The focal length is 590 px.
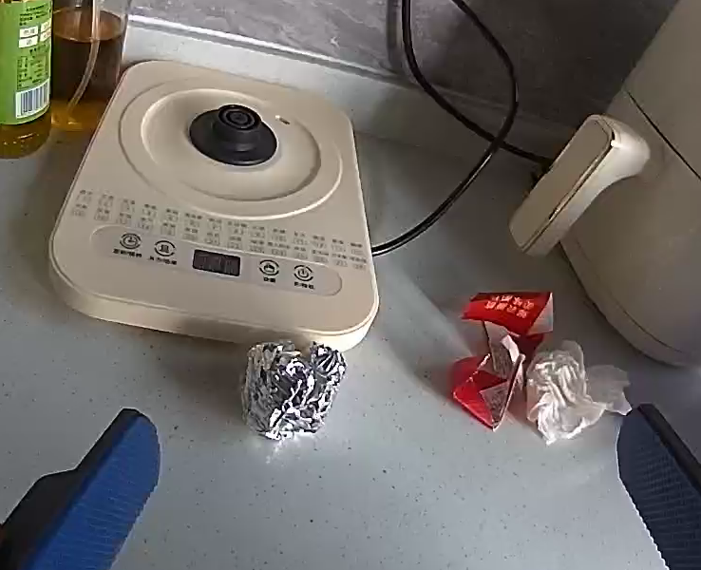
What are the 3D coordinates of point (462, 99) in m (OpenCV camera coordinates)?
(0.093, -0.156, 0.468)

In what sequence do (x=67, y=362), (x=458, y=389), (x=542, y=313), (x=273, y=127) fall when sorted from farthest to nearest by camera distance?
1. (x=273, y=127)
2. (x=542, y=313)
3. (x=458, y=389)
4. (x=67, y=362)

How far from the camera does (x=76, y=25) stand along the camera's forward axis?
30.0 centimetres

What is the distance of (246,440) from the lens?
257mm

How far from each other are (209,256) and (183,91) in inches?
5.95

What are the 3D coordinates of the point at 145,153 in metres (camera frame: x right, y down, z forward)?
(-0.119, -0.075, 0.319)

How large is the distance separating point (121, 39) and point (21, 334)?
0.666 feet

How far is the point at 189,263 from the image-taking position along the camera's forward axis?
0.910ft

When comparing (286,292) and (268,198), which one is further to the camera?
(268,198)

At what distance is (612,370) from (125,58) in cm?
40.1

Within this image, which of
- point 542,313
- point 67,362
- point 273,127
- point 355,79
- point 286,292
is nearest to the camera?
point 67,362

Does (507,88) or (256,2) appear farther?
(507,88)

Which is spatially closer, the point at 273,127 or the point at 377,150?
the point at 273,127

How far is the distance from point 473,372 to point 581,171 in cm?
14.6

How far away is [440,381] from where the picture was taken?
32.0 centimetres

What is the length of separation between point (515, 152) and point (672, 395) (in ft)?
0.80

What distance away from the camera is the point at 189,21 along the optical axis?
0.39 m

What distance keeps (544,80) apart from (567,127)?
61mm

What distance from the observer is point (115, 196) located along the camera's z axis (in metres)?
0.29

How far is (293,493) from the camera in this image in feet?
0.81

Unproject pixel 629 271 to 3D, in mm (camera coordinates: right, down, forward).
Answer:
(193, -8, 374)

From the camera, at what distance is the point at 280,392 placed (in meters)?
0.24

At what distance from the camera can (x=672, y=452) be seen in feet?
0.28
